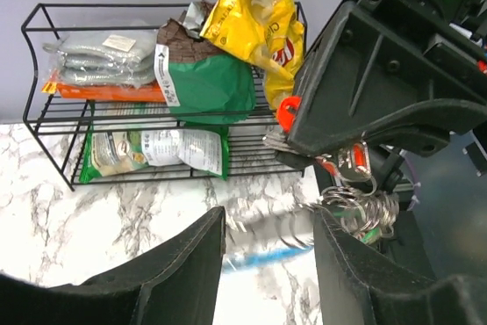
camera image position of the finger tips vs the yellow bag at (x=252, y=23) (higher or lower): Lower
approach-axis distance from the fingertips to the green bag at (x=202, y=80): 12.6 inches
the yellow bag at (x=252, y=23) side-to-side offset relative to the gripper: Left by 1.4 inches
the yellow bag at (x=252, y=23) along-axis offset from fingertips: 14.6 inches
